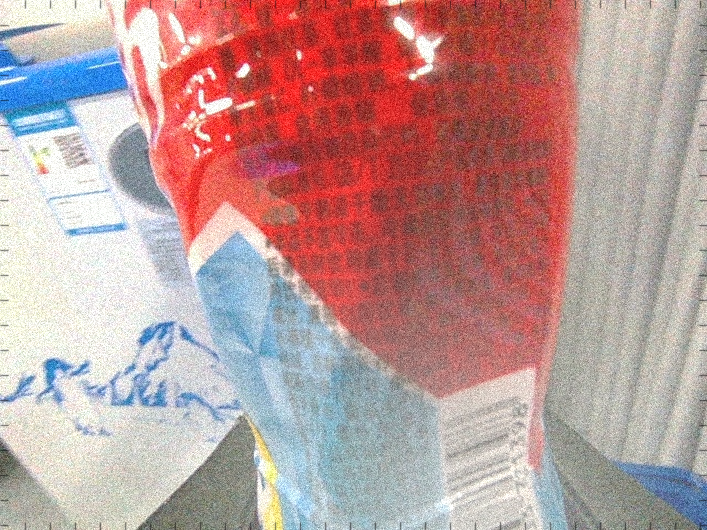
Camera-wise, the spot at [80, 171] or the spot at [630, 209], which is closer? I'd say the spot at [80, 171].
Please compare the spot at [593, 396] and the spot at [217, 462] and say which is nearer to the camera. It looks like the spot at [217, 462] is nearer.
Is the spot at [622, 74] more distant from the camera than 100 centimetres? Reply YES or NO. NO
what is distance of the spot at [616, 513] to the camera 6.0 centimetres from the camera.
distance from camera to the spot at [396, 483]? About 6.3 centimetres.
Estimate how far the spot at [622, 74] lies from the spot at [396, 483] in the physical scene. Close to 56.0 centimetres.
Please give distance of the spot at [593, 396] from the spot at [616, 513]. About 76.1 centimetres, straight-line.
